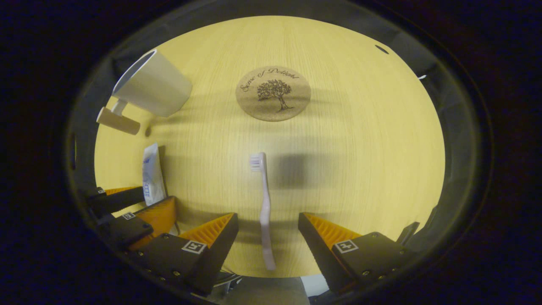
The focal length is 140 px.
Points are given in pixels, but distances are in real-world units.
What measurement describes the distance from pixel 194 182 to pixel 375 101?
28.1 cm

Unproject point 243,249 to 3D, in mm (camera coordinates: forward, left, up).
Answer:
(146, 31, -121)

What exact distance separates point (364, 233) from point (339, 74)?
26.1cm

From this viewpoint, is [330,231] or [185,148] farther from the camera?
[185,148]

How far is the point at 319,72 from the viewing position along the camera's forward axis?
0.152 metres

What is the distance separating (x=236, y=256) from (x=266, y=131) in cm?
18.8

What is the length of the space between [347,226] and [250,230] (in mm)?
118

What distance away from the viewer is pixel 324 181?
141 mm

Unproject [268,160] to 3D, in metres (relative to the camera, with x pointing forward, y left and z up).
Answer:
(0.148, -0.001, 0.007)

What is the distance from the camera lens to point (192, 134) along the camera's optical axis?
159mm

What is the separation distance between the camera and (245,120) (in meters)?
0.154

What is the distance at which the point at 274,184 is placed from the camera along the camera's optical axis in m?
0.146

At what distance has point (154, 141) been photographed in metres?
0.166

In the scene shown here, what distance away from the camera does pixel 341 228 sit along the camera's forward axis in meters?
0.099

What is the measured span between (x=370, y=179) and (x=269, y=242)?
0.148 m

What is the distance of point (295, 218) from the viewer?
0.466 ft

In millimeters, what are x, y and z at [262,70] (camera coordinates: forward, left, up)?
(160, 7, 158)

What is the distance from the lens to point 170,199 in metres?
0.147

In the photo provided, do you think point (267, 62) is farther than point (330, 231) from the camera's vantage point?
Yes

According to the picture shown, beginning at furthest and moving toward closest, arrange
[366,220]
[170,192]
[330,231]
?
[170,192], [366,220], [330,231]

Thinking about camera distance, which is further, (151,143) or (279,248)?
(151,143)

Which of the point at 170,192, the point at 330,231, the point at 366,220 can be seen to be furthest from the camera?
the point at 170,192

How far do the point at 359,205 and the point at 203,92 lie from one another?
0.272 m
